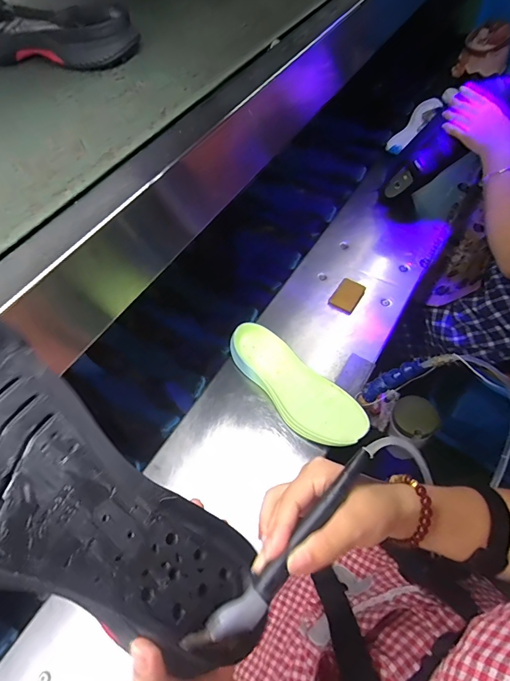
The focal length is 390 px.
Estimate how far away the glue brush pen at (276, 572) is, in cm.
26.5
